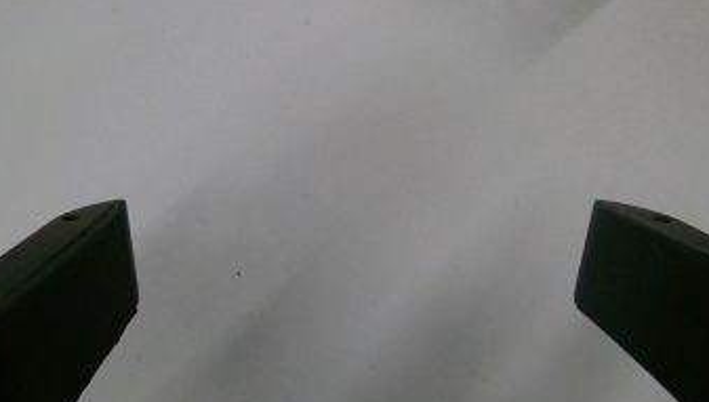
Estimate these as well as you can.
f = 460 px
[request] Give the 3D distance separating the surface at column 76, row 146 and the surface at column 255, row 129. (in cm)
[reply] Somewhere around 5.9 centimetres.
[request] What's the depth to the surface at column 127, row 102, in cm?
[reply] Approximately 15.0 centimetres.
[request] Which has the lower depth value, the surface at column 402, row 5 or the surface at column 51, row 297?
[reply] The surface at column 51, row 297, it seems.
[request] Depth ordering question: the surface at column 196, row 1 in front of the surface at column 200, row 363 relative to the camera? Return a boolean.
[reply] False
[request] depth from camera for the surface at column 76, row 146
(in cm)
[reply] Looks like 14.4 centimetres.
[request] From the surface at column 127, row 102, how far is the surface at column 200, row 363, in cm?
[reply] Best guess: 9.1 centimetres.
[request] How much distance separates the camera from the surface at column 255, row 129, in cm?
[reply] It's roughly 14.6 centimetres from the lens.
